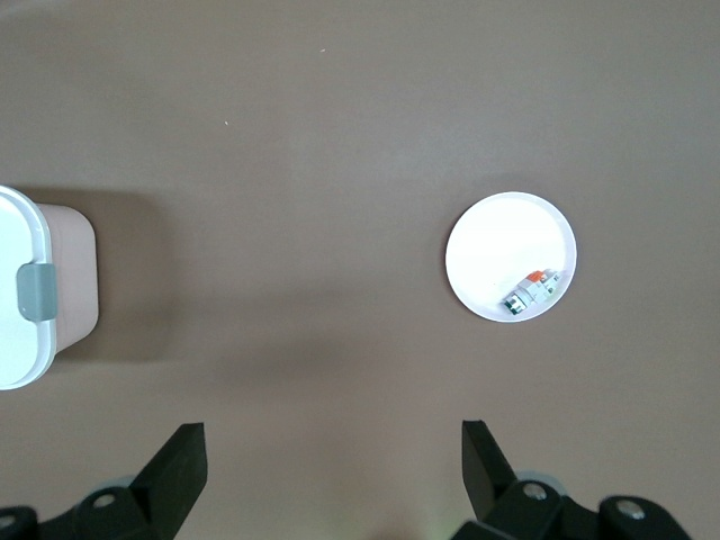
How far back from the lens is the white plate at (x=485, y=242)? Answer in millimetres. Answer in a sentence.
The white plate at (x=485, y=242) lies at roughly 623 mm from the camera.

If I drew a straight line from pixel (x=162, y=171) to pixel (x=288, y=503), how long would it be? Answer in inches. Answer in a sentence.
Pixel (x=162, y=171) and pixel (x=288, y=503) sit about 21.4 in from each other.

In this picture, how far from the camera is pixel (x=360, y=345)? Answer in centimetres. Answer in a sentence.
The z-distance from the camera to pixel (x=360, y=345) is 65.0 cm.

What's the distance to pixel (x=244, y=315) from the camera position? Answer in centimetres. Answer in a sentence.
The estimated depth of pixel (x=244, y=315) from the camera is 64.7 cm.

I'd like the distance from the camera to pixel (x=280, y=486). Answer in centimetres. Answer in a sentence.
Looking through the camera, pixel (x=280, y=486) is about 68.2 cm away.

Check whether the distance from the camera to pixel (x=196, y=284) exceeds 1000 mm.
no

